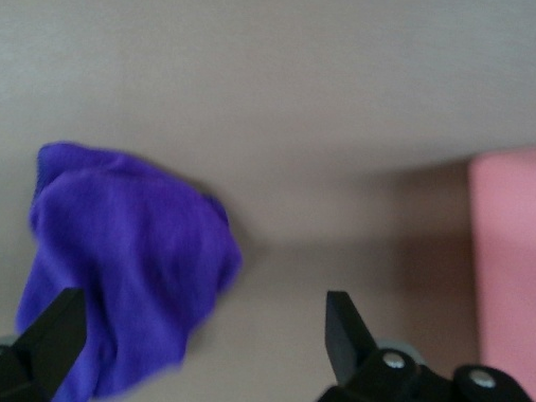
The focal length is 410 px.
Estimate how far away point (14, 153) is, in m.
0.272
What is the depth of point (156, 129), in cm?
26.8
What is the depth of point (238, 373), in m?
0.287
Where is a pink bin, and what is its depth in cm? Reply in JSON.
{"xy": [522, 187], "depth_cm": 21.1}
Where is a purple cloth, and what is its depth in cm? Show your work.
Location: (124, 233)
Endpoints: (32, 267), (217, 294)
Span in pixels = √((217 - 32)² + (294 - 267)²) = 187 px
Real span ≈ 12.0 cm
Depth = focal length · real span / span in pixels = 410 · 12.0 / 187 = 26.3 cm
